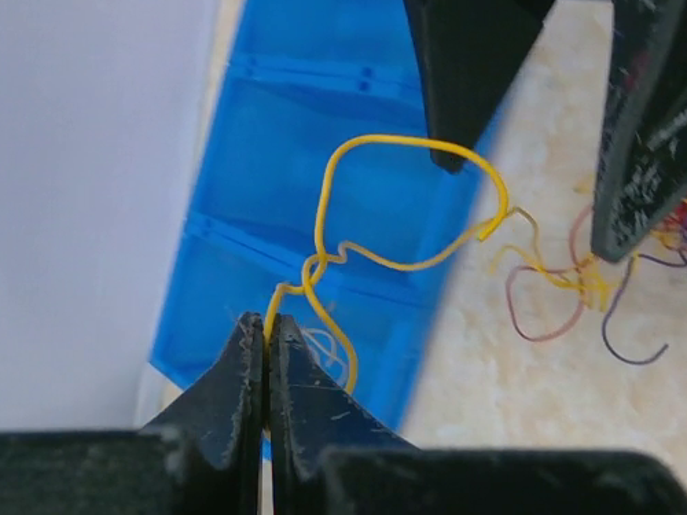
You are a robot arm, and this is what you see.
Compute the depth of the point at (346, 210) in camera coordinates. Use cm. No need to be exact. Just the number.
58
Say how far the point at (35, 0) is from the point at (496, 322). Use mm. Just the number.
574
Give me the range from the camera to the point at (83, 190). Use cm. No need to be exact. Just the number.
67
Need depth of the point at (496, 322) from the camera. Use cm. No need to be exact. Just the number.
49
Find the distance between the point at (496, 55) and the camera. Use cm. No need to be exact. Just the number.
24
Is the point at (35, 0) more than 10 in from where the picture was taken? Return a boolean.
true
